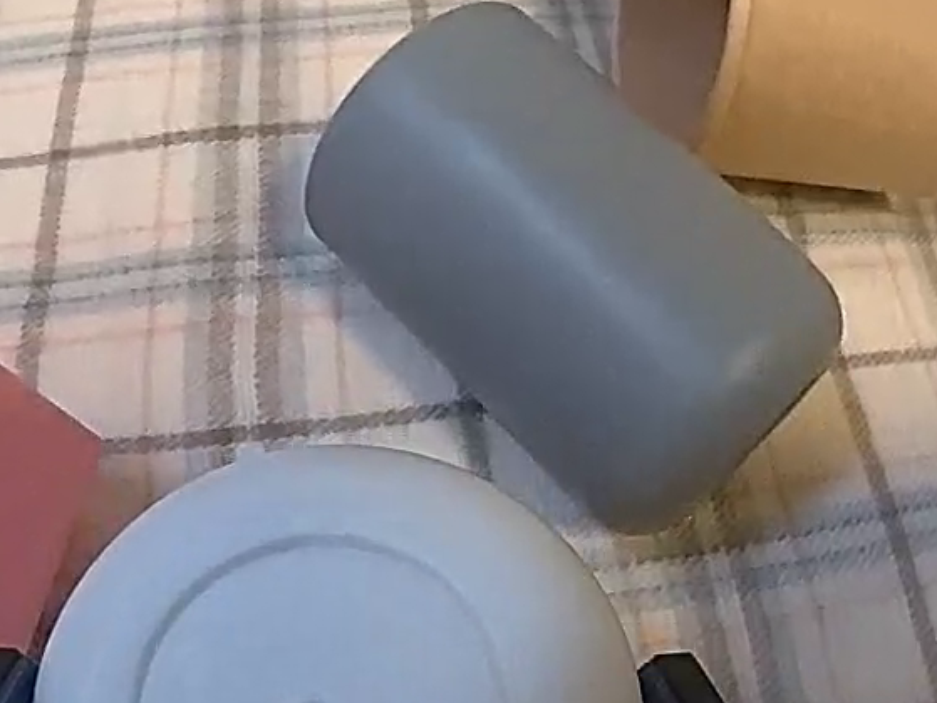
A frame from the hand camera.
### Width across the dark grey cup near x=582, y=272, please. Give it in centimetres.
6.5

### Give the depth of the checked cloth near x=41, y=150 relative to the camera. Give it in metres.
0.276

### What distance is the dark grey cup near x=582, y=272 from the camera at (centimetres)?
18.5

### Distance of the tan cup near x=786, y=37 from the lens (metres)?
0.211

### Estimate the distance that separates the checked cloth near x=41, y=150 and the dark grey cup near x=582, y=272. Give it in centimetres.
16.4

